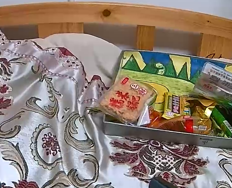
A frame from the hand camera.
Input: distance camera point (55, 116)
No need to be exact.
Output: 0.41 meters
Input: distance camera point (189, 38)
No need to be exact.
Output: 0.64 meters
Input: distance camera point (21, 167)
No need to be exact.
Output: 0.26 meters
